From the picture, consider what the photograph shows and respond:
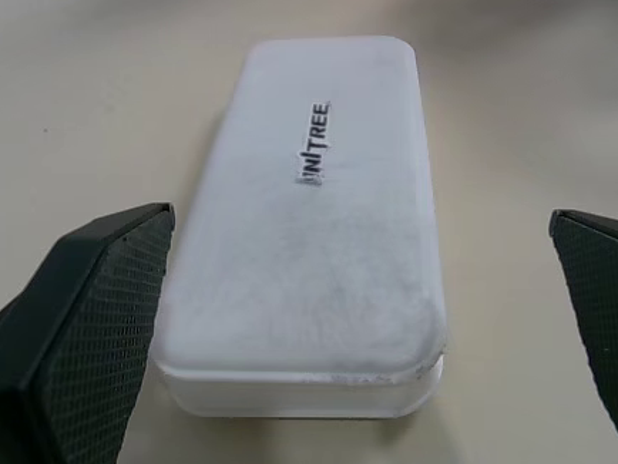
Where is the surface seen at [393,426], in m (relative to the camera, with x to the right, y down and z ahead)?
(0.022, 0.051, 0.150)

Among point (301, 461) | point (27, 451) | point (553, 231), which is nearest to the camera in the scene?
point (27, 451)

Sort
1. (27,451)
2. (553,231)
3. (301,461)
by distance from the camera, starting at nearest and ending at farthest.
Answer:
(27,451) < (553,231) < (301,461)

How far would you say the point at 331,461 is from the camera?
0.483ft

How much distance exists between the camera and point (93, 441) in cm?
7.1

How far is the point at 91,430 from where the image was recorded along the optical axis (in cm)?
7.0

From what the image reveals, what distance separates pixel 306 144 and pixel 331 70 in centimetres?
4.5

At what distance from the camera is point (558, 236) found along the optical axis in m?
0.101

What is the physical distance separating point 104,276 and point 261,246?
6.9 centimetres

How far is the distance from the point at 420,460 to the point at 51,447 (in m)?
0.106

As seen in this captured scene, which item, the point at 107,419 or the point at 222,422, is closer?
the point at 107,419

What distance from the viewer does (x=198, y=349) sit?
12.5 centimetres

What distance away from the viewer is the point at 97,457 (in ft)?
0.236

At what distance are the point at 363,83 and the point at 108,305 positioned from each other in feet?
0.456

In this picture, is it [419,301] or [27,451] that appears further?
[419,301]

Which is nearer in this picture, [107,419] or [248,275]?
[107,419]

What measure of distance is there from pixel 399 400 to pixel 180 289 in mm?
58

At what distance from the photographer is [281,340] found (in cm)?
12.4

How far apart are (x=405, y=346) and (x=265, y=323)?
0.031 meters

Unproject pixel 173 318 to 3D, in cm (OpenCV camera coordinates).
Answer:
(-3.1, 1.9, 13.0)

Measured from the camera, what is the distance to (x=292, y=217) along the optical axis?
147mm

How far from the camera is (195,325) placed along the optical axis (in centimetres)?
12.8

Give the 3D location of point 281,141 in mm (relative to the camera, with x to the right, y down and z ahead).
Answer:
(-8, -28, 171)
